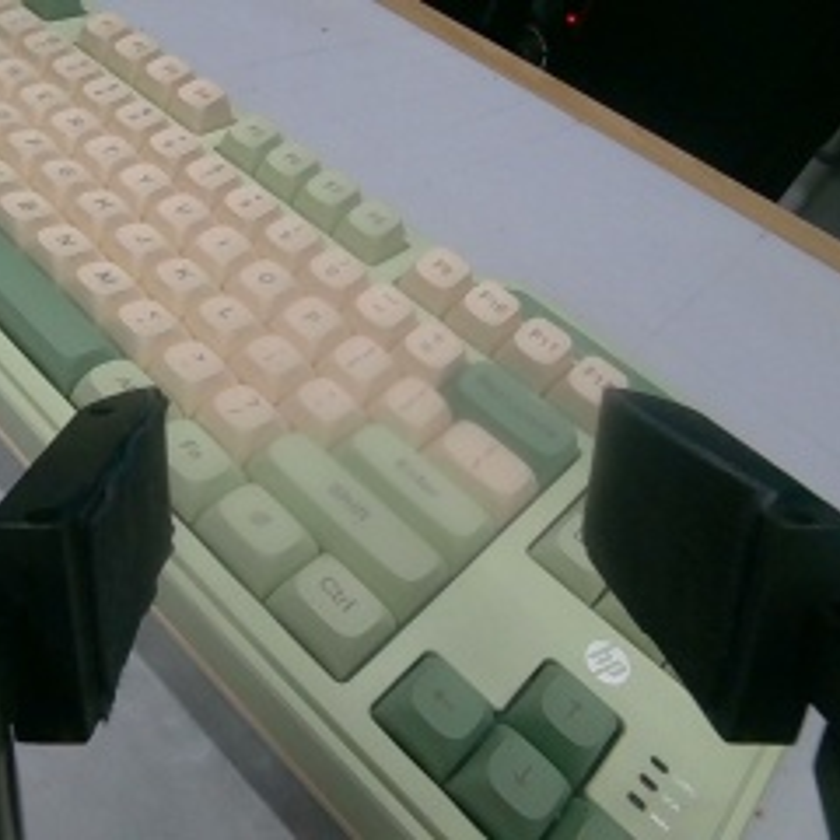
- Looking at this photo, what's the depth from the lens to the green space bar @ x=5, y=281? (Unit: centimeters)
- About 20 cm
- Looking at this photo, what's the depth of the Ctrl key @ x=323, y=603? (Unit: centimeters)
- About 15 cm
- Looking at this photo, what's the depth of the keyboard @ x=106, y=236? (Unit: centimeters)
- About 22 cm
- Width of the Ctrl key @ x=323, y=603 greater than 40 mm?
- No
